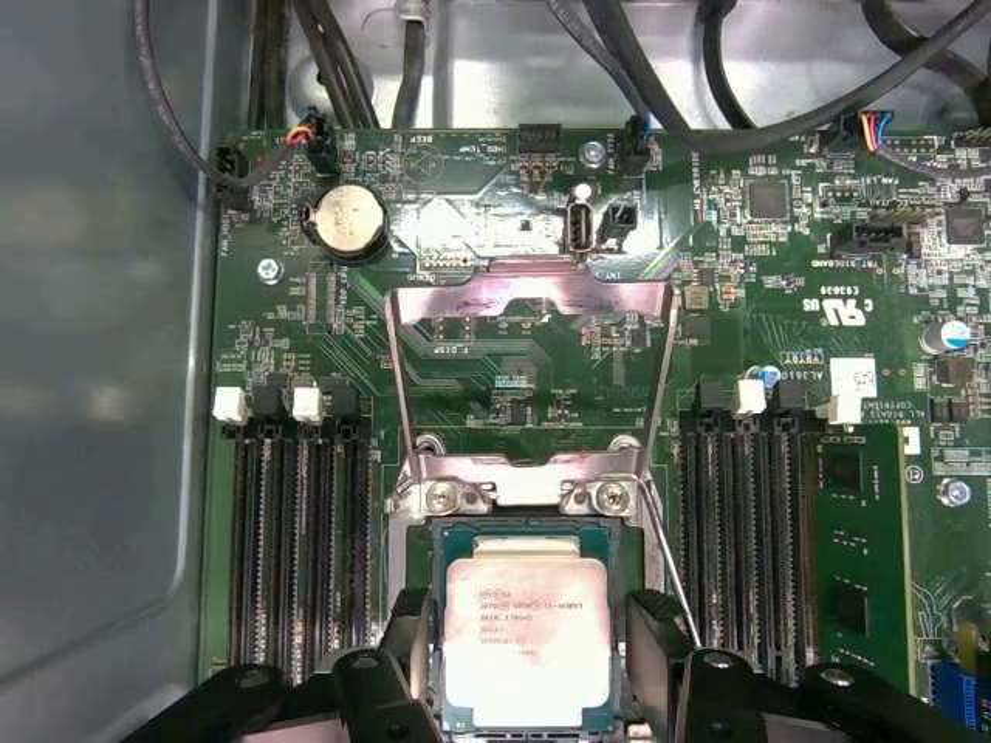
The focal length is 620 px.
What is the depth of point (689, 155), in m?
0.183
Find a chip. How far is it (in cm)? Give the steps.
Position in the image: (965, 217)
Opposite edges: (964, 205), (964, 245)
Span in the image = 245 − 205 = 40 px
Physical span ≈ 1.2 cm
Distance = focal length × physical span / span in the image = 620 × 1.2 / 40 = 18.6 cm
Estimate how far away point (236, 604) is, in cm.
16.7
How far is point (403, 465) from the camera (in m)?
0.172
